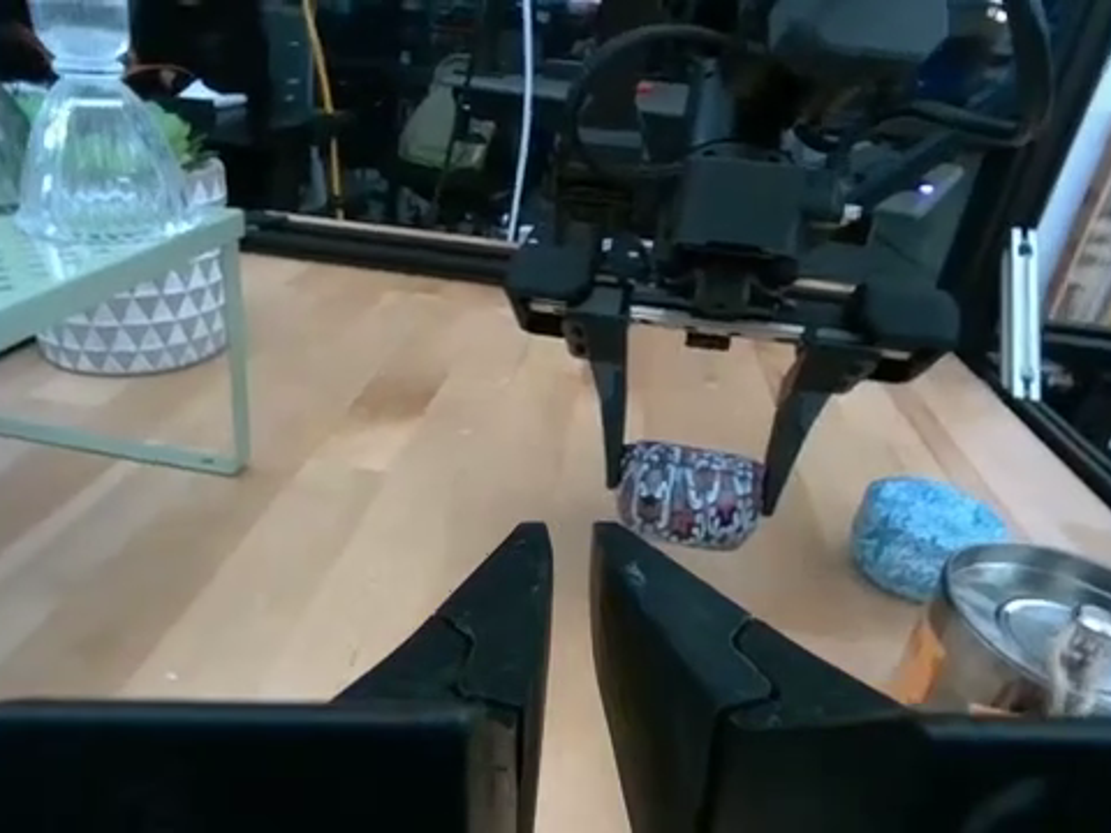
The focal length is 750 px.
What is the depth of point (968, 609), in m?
0.22
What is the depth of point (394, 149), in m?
3.01
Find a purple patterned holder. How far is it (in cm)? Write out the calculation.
Location: (690, 487)
Endpoints: (621, 485), (758, 508)
Apparent size = √((758 − 621)² + (508 − 485)²) = 139 px
Physical size ≈ 5.8 cm
Depth = focal length × physical size ÷ apparent size = 750 × 5.8 ÷ 139 = 31.3 cm
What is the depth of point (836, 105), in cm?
30.2
